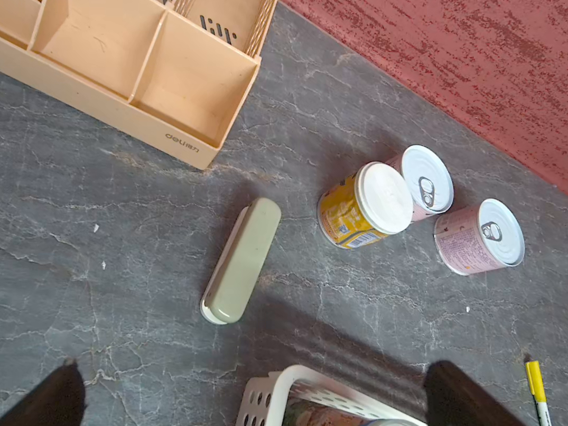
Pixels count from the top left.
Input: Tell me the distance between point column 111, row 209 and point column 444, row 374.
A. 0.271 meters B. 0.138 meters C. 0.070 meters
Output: A
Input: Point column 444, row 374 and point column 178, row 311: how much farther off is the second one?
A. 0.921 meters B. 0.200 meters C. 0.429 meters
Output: B
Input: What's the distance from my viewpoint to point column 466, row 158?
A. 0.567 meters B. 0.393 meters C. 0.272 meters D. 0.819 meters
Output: A
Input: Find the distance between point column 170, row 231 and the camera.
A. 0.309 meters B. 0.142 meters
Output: A
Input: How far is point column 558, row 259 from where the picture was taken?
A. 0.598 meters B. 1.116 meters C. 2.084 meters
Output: A
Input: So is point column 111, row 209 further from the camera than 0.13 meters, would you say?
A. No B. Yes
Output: B
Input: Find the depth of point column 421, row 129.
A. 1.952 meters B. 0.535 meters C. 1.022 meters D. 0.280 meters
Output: B
